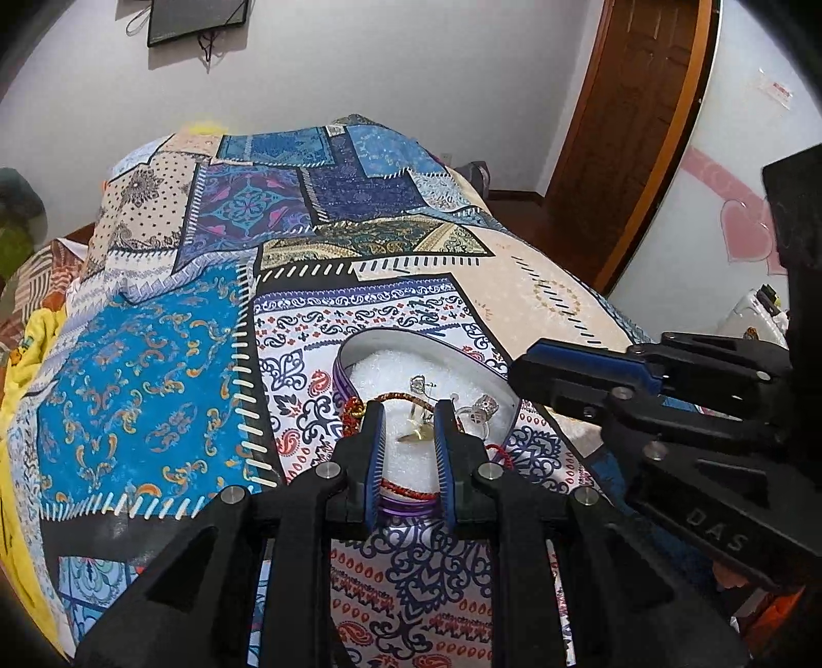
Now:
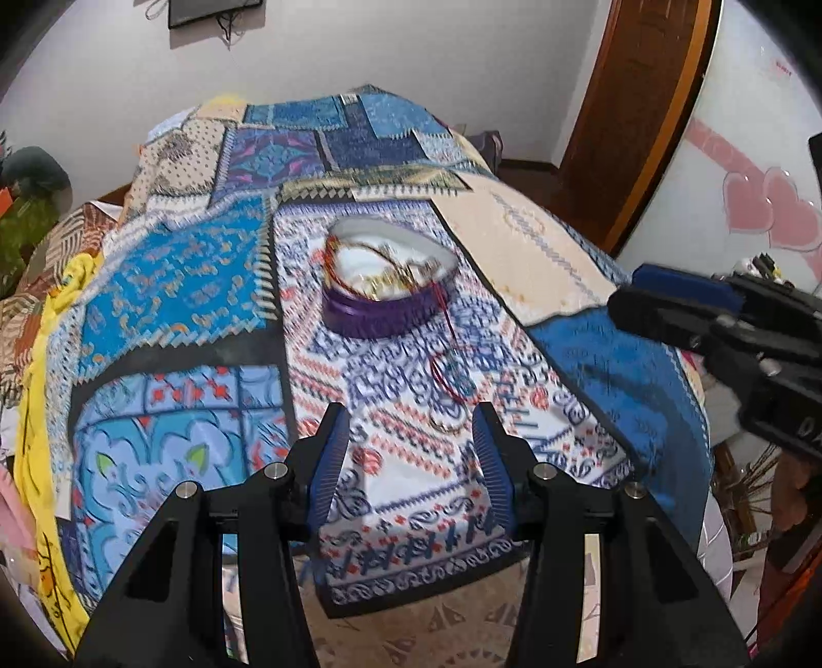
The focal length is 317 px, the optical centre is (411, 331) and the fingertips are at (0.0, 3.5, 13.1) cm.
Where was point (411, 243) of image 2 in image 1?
[448, 364]
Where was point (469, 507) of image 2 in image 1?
out of view
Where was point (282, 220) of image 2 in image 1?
[265, 317]
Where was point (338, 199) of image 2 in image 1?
[336, 277]
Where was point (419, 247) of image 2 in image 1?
[464, 375]
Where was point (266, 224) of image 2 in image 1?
[243, 320]
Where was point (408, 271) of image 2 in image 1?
[456, 420]
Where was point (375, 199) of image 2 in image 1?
[383, 277]
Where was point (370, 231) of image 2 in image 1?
[391, 345]
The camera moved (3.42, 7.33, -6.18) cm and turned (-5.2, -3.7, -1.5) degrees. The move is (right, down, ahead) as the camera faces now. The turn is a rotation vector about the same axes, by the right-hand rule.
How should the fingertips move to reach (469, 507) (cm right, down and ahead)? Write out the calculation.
Same point in image 1: out of view, so can't triangulate
Depth ≈ 13.6 cm
Right of the camera ≈ 2.8 cm
Down from the camera ≈ 8.7 cm
Offset = (right, down, depth) − fingertips = (2.8, 8.7, 13.6) − (0.0, 3.5, 13.1) = (2.8, 5.2, 0.5) cm
Between the fingers? no
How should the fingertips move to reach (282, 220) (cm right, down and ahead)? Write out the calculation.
Same point in image 1: (265, 317)
Lens distortion: too large to triangulate
Depth ≈ 26.5 cm
Right of the camera ≈ -12.1 cm
Down from the camera ≈ -10.4 cm
Offset = (right, down, depth) − fingertips = (-12.1, -10.4, 26.5) − (0.0, 3.5, 13.1) = (-12.1, -13.9, 13.4) cm
Between the fingers? no
